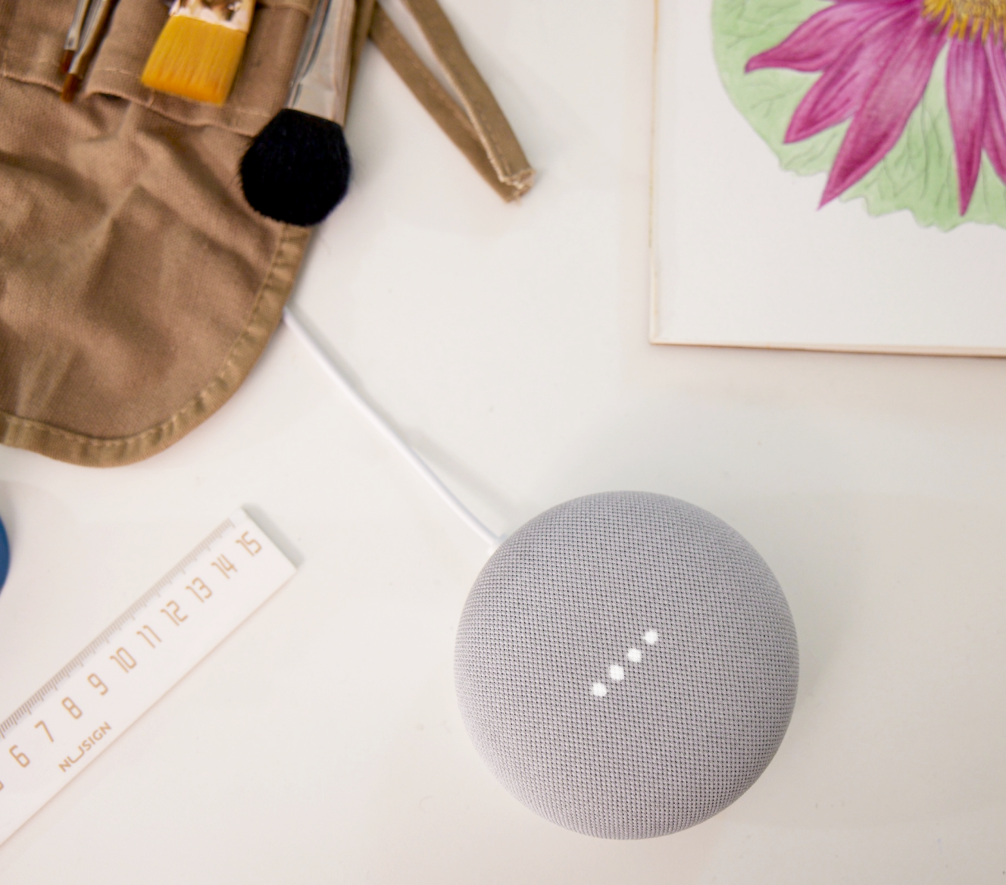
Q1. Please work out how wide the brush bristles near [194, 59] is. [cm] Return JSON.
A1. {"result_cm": 2.8}

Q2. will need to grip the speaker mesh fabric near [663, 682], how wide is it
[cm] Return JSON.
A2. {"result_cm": 8.7}

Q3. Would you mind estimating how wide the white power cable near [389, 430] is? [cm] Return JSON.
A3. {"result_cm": 0.3}

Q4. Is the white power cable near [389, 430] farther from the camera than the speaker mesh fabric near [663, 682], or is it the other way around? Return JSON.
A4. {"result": "white power cable"}

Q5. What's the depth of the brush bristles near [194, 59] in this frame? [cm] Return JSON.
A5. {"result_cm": 28.2}

